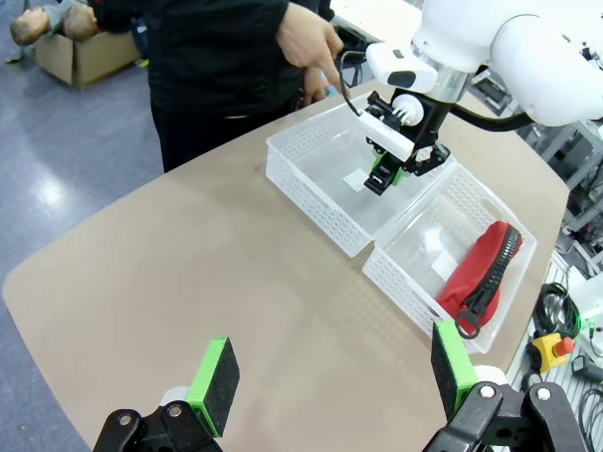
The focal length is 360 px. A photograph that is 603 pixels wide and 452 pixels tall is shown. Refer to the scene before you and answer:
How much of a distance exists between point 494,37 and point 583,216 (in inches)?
101.85

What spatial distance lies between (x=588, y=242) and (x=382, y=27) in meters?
2.447

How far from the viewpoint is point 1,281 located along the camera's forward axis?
114.6cm

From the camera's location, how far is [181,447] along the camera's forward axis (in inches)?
3.04

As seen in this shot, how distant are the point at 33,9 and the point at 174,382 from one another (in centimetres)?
227.7

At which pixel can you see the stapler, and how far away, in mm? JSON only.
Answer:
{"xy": [385, 173], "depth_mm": 525}

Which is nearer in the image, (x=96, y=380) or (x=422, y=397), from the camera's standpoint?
(x=96, y=380)

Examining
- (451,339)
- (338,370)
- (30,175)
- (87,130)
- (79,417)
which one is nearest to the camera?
(451,339)

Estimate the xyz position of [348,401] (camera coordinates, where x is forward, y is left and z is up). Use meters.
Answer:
(0.411, -0.059, -0.218)

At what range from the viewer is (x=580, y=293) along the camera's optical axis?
759 millimetres

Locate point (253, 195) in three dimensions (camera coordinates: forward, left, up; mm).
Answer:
(547, 74, 46)

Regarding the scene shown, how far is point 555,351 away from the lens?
618 mm

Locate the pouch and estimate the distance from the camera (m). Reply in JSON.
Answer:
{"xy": [482, 269], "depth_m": 0.472}

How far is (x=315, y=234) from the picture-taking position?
0.537 m

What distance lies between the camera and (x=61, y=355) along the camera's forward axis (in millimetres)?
344

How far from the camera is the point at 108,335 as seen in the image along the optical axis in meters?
0.378

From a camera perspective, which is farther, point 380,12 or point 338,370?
point 380,12

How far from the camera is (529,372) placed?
0.642 m

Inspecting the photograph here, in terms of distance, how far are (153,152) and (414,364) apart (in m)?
1.621
